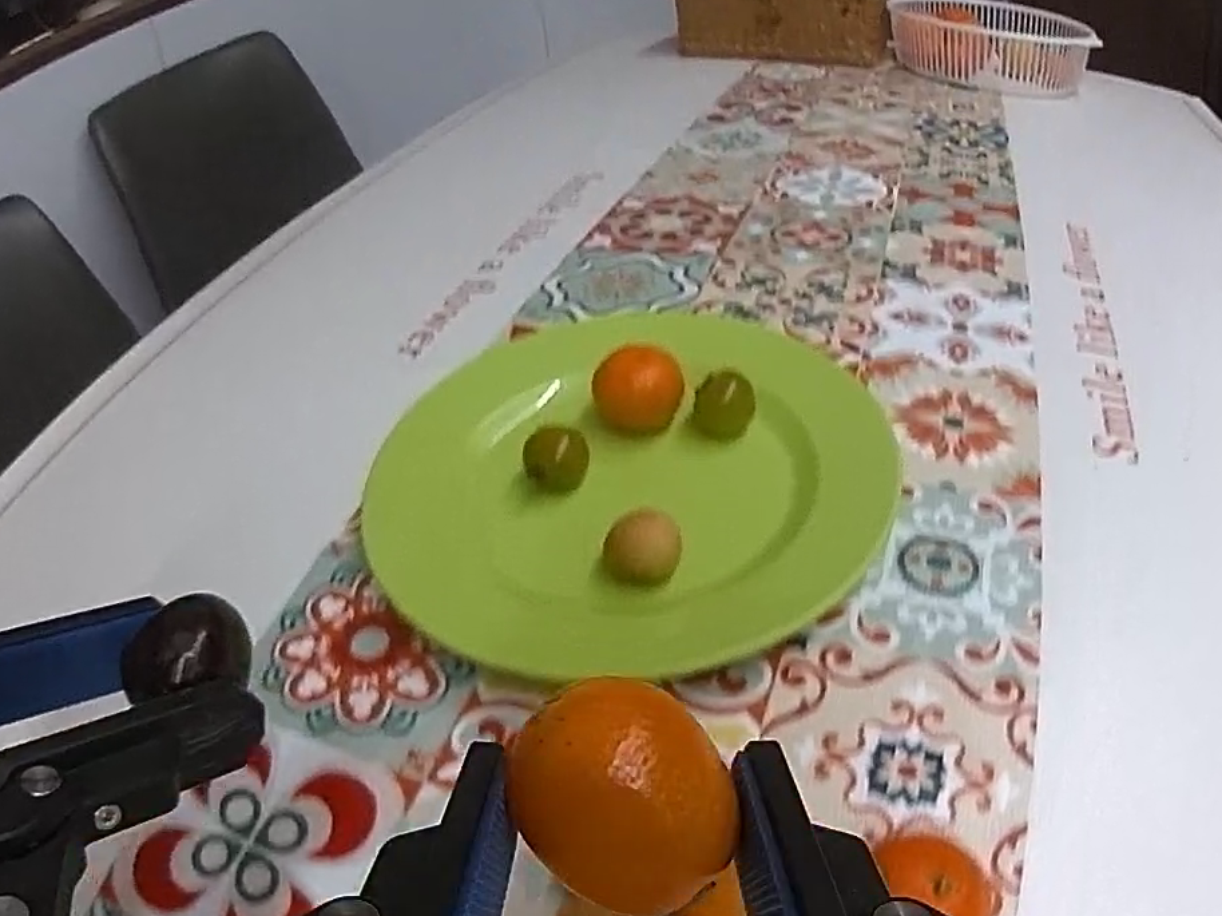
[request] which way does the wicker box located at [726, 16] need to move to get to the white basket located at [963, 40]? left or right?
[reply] right
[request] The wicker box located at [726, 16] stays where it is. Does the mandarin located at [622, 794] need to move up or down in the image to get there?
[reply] up
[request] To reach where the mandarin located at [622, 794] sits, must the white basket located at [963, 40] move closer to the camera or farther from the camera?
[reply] closer
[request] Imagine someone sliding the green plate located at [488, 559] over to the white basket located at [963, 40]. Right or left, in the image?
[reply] right
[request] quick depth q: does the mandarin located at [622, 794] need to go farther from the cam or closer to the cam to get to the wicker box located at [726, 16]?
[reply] farther
